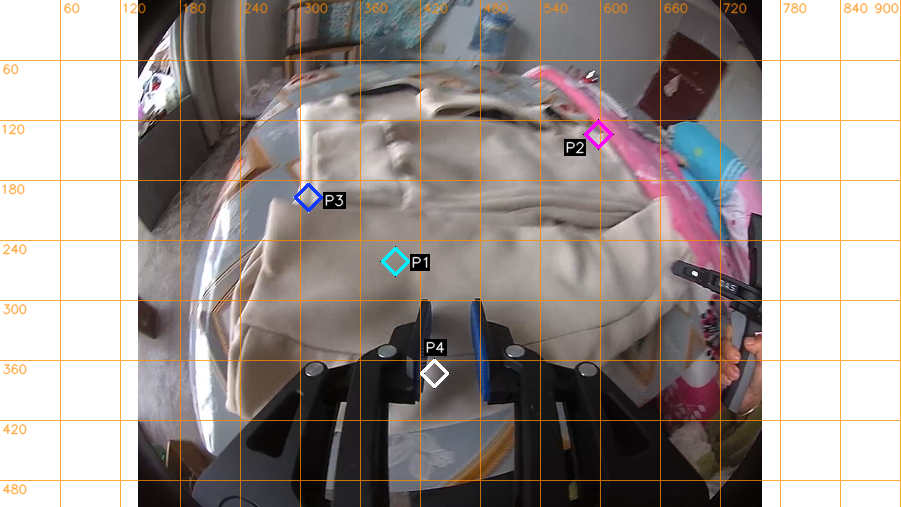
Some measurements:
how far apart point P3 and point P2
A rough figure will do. Around 49 centimetres, point to point.
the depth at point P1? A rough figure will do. Point P1 sits about 14 centimetres away.
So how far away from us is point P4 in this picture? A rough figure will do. 12 centimetres from the camera.
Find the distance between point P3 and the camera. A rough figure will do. Approximately 14 centimetres.
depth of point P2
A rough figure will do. It's roughly 37 centimetres from the lens.
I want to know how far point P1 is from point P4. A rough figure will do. They're about 7 centimetres apart.
